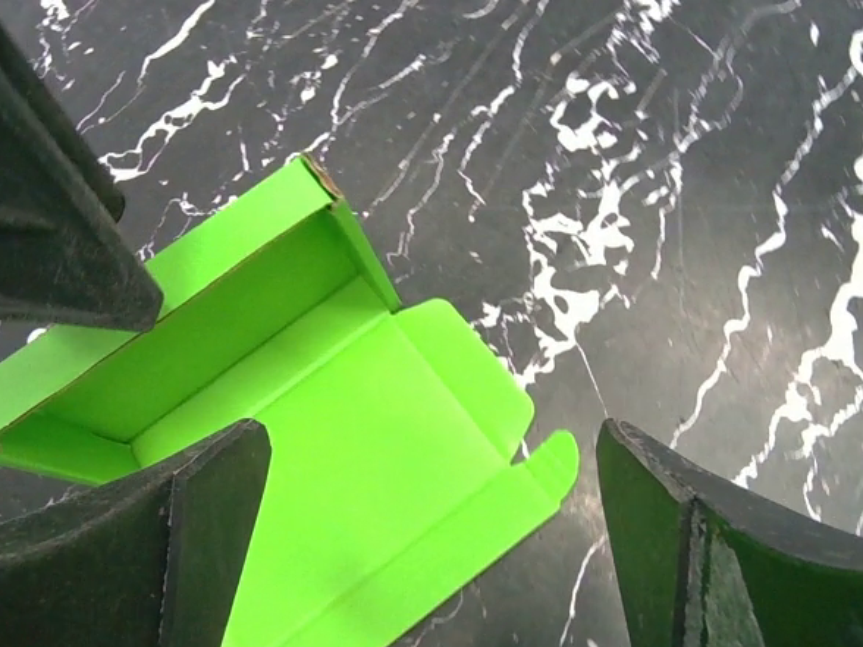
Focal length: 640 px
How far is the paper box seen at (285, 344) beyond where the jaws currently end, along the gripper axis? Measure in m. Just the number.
0.09

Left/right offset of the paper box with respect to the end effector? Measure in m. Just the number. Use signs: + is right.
-0.06

